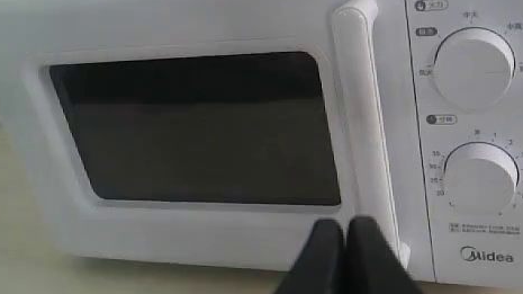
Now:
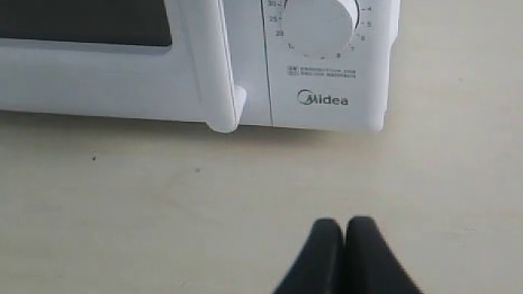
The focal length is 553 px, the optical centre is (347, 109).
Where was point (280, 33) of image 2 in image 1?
[441, 192]
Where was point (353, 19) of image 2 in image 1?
[513, 179]
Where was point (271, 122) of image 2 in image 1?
[435, 278]
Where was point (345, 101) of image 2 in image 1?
[510, 259]
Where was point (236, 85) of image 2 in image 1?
[400, 239]
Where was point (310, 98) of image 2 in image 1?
[474, 255]
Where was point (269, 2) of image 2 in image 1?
[430, 165]
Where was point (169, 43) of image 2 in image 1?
[338, 202]
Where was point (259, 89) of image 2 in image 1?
[422, 246]
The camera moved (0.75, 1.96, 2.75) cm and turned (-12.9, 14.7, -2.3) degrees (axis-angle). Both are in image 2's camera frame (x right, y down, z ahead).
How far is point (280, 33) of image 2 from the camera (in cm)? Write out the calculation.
Same point in image 1: (441, 192)
Lens distortion: small
Corrected for the turn = (441, 192) rotated by (12.9, -14.7, 2.3) degrees = (297, 67)
Shift in y = 67 - 33 = 34 px
Pixels from centre = 67 - 109 = -42 px
Depth = (focal length * move down - pixels from centre * move ahead) / shift = (553 * 1.96 - (-42) * 2.75) / 34 = (1083.88 - (-115.5)) / 34 = 1199.38 / 34 = 35.3 cm
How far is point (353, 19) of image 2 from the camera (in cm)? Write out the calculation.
Same point in image 1: (513, 179)
Lens distortion: small
Corrected for the turn = (513, 179) rotated by (12.9, -14.7, 2.3) degrees = (365, 57)
Shift in y = 57 - 19 = 38 px
Pixels from centre = 57 - 109 = -52 px
Depth = (focal length * move down - pixels from centre * move ahead) / shift = (553 * 1.96 - (-52) * 2.75) / 38 = (1083.88 - (-143)) / 38 = 1226.88 / 38 = 32.3 cm
